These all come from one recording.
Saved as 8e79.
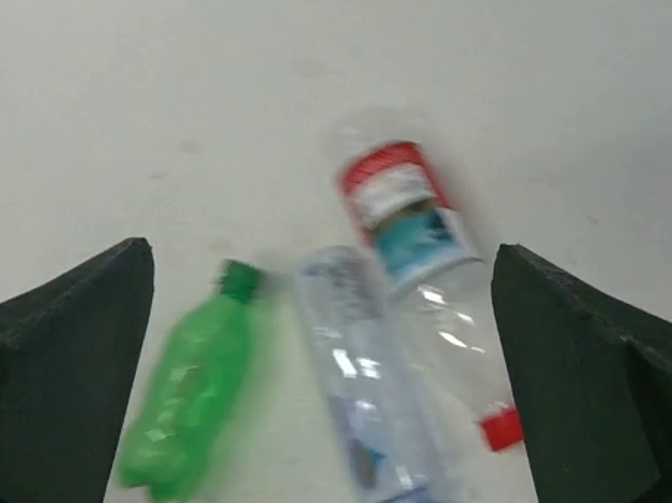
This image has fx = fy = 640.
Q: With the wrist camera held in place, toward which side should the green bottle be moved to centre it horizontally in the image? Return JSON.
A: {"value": "right"}
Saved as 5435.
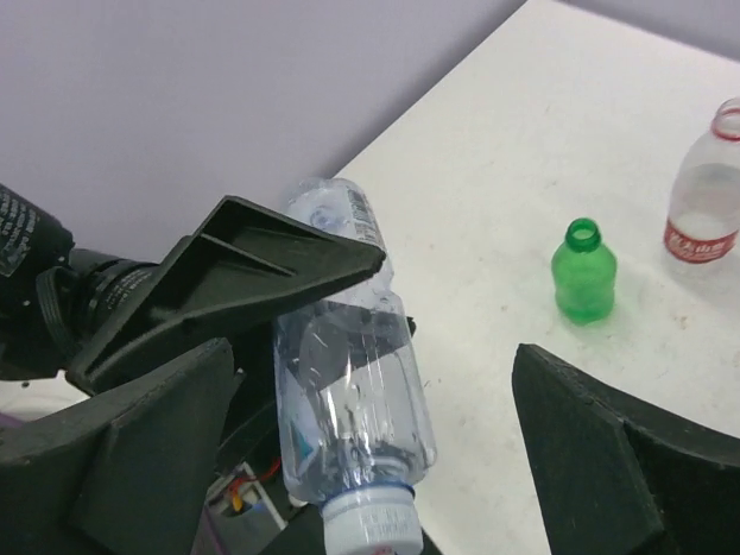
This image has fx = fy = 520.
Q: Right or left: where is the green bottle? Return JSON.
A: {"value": "right"}
